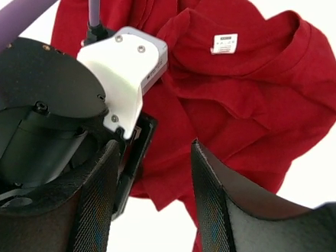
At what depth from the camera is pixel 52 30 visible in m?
0.394

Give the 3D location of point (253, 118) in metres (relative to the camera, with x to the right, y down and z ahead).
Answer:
(0.086, -0.008, 0.307)

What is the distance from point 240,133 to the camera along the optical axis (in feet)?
1.026

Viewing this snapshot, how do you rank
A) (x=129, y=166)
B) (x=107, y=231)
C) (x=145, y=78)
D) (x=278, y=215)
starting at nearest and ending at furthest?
(x=278, y=215), (x=107, y=231), (x=145, y=78), (x=129, y=166)

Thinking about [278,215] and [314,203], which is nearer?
[278,215]

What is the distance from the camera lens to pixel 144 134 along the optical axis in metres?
0.236

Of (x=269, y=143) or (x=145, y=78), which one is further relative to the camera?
(x=269, y=143)

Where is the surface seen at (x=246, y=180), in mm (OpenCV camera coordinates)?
(25, 18, 99)

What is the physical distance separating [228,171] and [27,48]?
0.099 m

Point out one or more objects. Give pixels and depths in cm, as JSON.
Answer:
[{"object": "shirt", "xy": [254, 95], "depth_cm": 29.9}]

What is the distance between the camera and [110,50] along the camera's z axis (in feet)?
0.641

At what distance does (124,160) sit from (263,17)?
0.224m

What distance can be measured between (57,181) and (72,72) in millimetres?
66

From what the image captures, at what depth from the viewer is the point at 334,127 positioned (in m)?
0.316

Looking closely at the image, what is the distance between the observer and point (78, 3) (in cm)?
37.7

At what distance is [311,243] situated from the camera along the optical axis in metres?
0.041

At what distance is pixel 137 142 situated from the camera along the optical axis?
0.238 m

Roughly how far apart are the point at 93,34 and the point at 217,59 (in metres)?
0.134
